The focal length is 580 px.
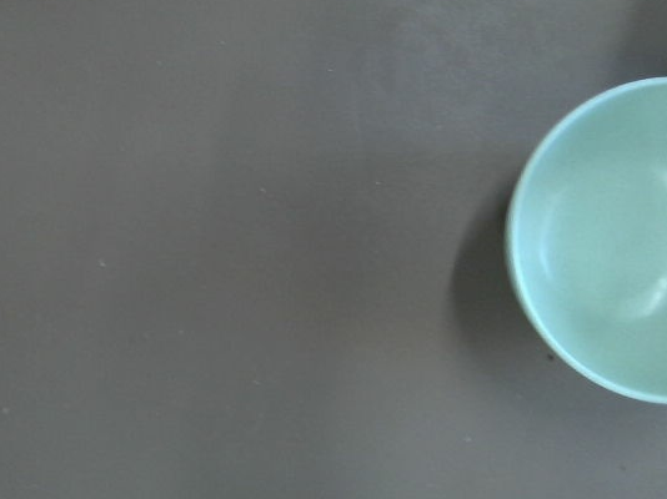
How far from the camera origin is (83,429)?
295mm

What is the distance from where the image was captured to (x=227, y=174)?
0.979 feet

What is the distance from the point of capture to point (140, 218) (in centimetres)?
29.8

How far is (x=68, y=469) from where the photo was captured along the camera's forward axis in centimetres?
29.4

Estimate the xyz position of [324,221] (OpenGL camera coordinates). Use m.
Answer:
(-0.005, 0.014, -0.297)

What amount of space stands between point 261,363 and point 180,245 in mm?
74

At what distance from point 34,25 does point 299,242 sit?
184mm

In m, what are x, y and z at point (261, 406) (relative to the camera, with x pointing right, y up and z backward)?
(-0.037, -0.080, -0.294)

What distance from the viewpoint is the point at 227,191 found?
29.8cm

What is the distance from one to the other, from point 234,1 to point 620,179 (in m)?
0.215

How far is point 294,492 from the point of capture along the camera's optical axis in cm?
29.2

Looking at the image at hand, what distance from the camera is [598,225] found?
0.286 meters

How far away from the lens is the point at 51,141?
0.987 feet

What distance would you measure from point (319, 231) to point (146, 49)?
13.3cm

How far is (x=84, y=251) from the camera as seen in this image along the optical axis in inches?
11.74

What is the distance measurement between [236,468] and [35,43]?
24.7 centimetres

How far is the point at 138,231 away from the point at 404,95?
0.508ft

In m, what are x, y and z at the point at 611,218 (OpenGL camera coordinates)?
(0.136, 0.015, -0.286)
